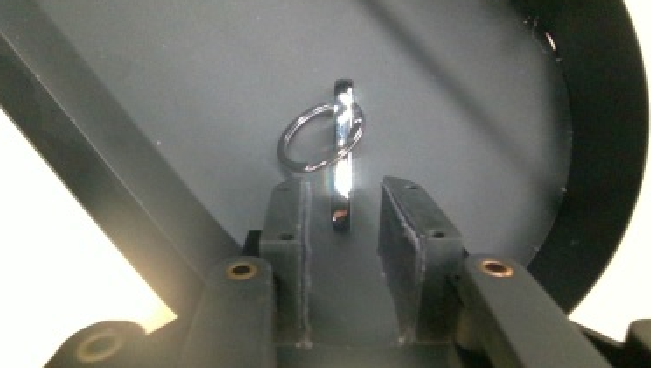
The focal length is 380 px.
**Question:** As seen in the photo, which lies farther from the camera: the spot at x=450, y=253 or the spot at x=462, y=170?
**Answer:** The spot at x=462, y=170

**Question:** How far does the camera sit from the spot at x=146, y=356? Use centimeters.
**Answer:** 5.4 cm

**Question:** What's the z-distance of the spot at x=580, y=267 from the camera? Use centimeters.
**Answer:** 11.4 cm

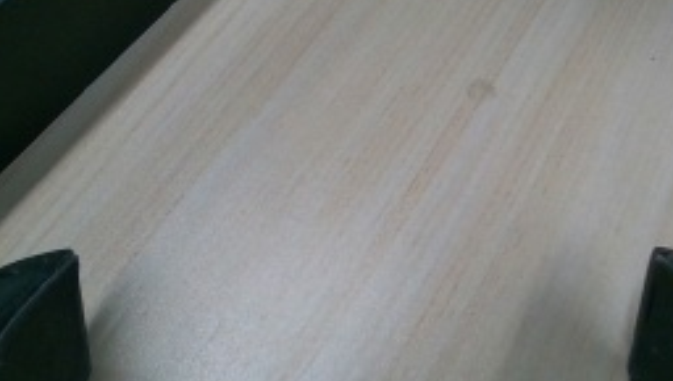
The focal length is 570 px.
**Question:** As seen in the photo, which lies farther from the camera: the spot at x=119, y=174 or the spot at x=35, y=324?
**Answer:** The spot at x=119, y=174

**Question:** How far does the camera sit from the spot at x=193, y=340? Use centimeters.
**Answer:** 9.5 cm

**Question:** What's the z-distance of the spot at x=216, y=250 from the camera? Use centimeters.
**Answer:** 10.4 cm

